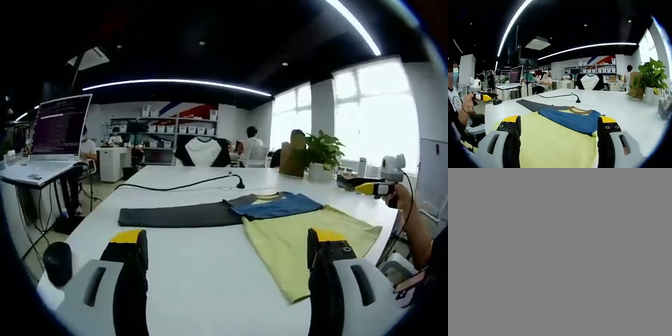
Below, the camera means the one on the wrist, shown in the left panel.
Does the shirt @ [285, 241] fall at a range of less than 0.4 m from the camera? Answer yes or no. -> yes
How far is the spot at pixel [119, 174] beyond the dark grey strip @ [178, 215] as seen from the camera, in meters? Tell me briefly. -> 2.47 m more distance.
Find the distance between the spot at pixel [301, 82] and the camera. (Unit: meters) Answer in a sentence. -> It's roughly 2.95 m from the lens.
